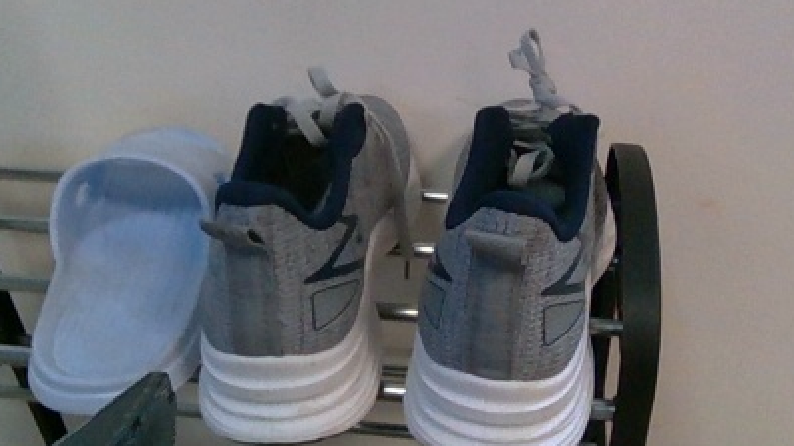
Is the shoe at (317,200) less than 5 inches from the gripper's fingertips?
No.
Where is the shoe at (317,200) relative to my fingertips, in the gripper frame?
2.5 inches to the left, 3.9 inches down, 9.4 inches forward.
